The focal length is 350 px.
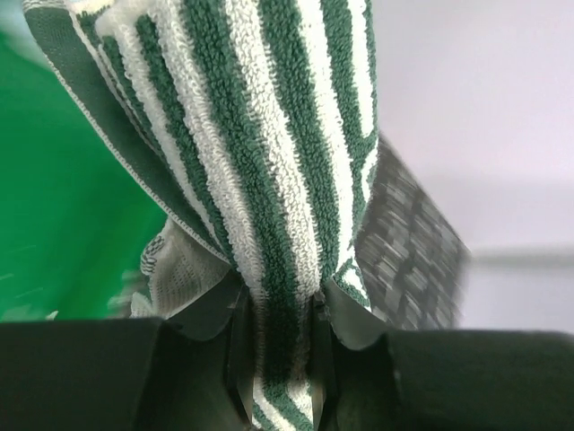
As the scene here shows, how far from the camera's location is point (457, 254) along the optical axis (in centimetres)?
93.1

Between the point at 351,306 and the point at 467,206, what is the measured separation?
2.826ft

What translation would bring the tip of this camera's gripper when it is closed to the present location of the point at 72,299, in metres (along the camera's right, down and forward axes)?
(-0.188, 0.051, 0.155)

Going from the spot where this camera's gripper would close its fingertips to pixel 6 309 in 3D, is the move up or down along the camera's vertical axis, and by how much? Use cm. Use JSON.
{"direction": "down", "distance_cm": 5.3}

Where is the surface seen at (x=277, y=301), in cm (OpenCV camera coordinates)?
(-0.3, 2.5, 10.8)

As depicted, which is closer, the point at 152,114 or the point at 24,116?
the point at 152,114

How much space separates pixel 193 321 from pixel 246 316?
0.016m

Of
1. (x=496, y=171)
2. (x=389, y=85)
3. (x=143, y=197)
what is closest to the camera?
(x=143, y=197)

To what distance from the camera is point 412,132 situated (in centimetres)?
69.3

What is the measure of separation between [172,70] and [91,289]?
0.290 m

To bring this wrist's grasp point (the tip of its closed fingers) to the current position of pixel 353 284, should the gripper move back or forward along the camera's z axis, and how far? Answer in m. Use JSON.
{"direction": "back", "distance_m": 0.025}

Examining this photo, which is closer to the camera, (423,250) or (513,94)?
(513,94)

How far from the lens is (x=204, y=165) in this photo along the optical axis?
0.090 metres

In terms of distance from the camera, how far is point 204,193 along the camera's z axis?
0.094 meters

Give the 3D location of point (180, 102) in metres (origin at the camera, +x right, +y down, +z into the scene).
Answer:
(-0.026, -0.028, 0.084)

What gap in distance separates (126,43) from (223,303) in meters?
0.066

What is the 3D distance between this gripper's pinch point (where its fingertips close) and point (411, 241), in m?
0.661

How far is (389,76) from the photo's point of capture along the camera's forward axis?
23.53 inches

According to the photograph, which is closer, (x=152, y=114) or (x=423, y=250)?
(x=152, y=114)

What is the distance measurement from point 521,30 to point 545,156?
267mm

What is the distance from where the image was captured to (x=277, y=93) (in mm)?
85

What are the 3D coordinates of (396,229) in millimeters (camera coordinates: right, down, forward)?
(222, 22, 714)

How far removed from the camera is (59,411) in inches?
1.15

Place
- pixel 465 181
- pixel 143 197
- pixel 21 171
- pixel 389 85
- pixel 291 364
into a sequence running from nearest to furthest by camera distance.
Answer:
pixel 291 364 → pixel 21 171 → pixel 143 197 → pixel 389 85 → pixel 465 181

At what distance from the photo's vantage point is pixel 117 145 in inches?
4.31

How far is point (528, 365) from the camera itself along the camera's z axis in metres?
0.031

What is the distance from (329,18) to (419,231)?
76.1cm
